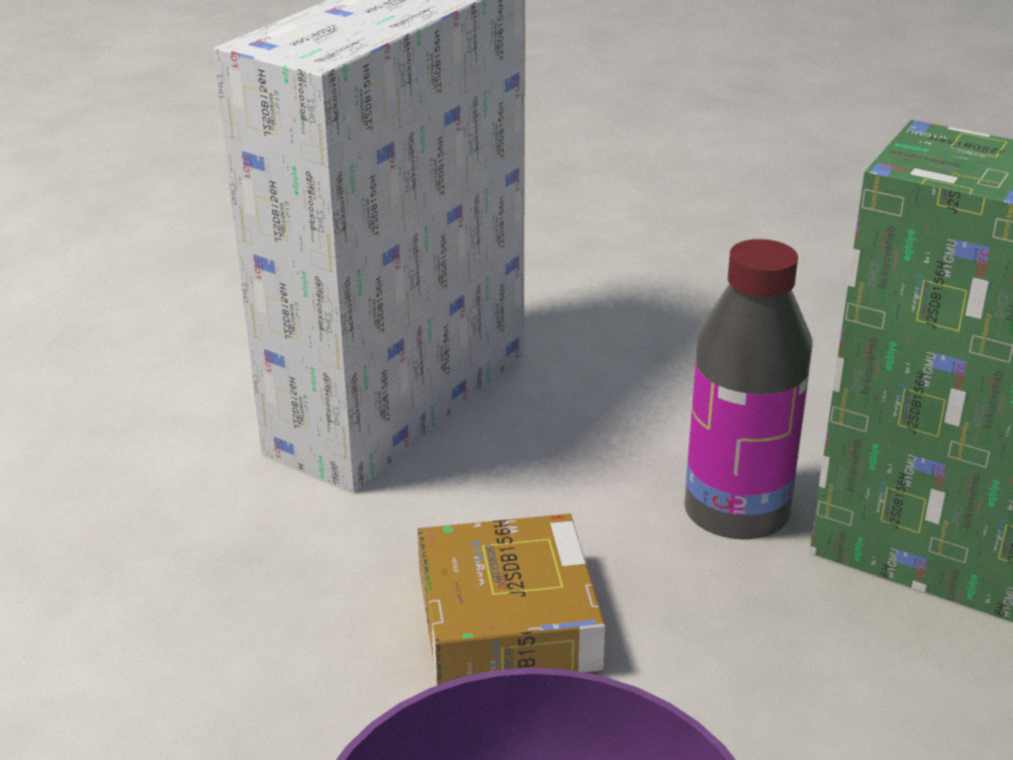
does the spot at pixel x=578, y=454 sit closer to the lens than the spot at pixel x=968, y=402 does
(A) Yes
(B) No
(B)
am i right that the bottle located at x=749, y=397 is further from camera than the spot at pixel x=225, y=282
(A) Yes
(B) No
(B)
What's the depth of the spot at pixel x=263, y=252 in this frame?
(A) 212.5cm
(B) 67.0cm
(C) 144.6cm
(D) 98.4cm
(B)
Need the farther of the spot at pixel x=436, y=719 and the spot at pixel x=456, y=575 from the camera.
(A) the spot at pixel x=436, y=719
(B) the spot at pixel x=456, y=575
(B)
